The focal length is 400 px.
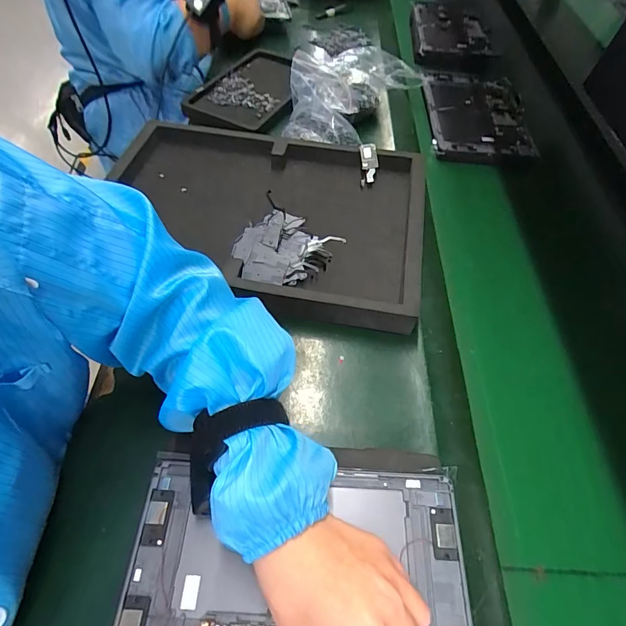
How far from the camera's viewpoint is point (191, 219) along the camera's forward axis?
21.70 inches

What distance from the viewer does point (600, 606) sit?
13.09 inches

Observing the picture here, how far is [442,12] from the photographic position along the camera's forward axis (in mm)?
941

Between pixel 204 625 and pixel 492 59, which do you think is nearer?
pixel 204 625

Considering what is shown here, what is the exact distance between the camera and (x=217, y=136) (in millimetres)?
607

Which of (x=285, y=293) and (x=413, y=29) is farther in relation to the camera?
(x=413, y=29)

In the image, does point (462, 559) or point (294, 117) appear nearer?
point (462, 559)

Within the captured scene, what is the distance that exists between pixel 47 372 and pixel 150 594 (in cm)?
18.0

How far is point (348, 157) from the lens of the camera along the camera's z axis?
59.3 cm

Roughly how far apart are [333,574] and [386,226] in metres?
0.406

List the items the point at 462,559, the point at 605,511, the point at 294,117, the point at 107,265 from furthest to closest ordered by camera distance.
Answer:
the point at 294,117 → the point at 605,511 → the point at 462,559 → the point at 107,265

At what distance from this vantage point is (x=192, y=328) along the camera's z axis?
0.980 feet

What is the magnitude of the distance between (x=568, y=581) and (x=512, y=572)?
0.156 feet

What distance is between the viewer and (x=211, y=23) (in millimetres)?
705

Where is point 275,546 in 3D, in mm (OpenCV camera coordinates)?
(-23, 139, 240)

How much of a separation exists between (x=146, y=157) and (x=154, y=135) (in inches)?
1.49

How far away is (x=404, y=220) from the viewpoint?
0.534 m

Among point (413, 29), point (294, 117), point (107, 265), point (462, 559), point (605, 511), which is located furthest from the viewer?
point (413, 29)

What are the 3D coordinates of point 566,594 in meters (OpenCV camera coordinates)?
(0.213, 0.236, 0.338)

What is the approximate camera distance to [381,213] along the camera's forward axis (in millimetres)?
544

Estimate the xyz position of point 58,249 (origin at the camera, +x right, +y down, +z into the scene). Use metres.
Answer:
(-0.155, -0.038, 0.245)

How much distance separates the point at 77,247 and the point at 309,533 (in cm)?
23.2

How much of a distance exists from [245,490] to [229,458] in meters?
0.028
